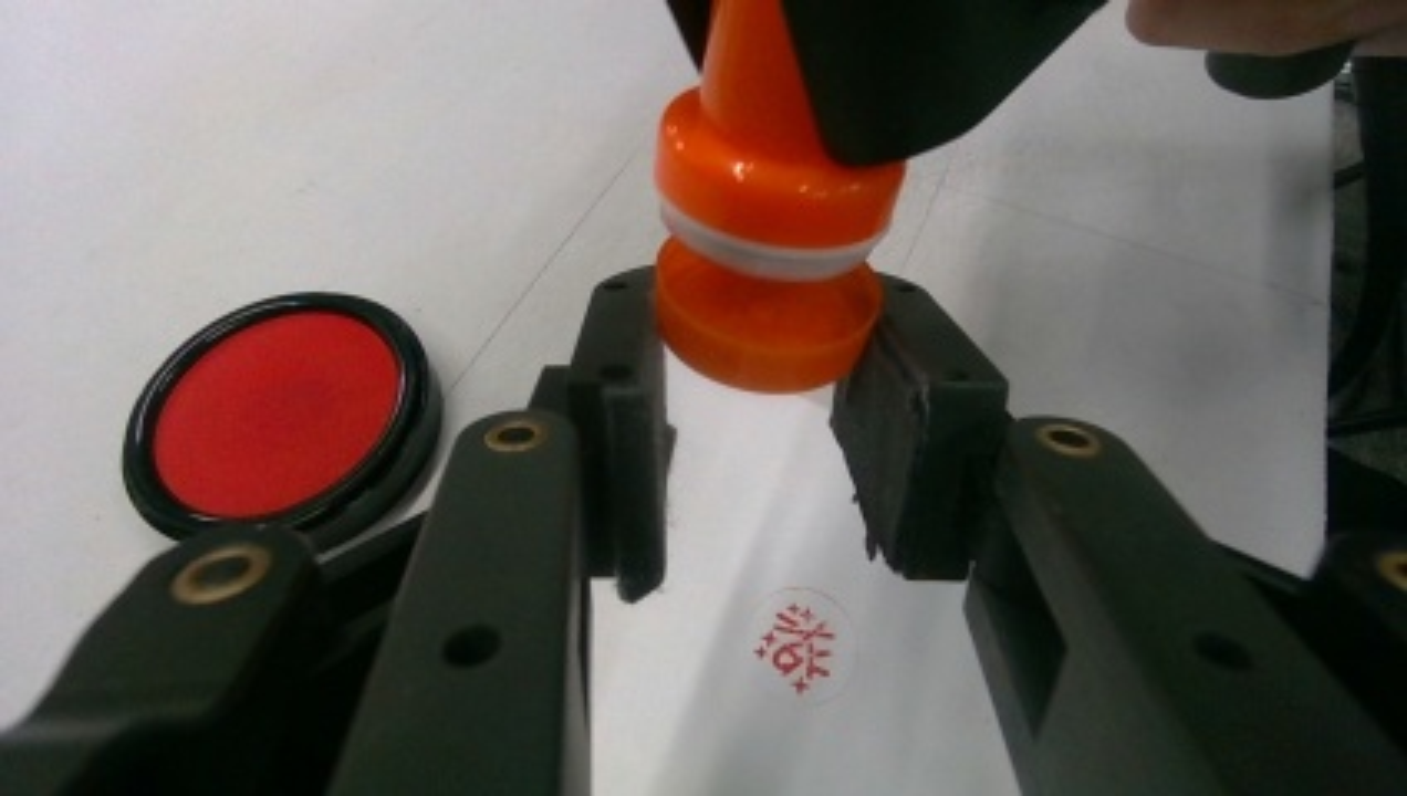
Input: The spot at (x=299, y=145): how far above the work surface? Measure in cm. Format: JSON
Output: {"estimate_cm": 0.0}
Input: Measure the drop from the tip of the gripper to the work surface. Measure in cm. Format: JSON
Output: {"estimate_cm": 6.5}
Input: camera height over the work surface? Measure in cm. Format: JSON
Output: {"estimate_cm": 15.3}
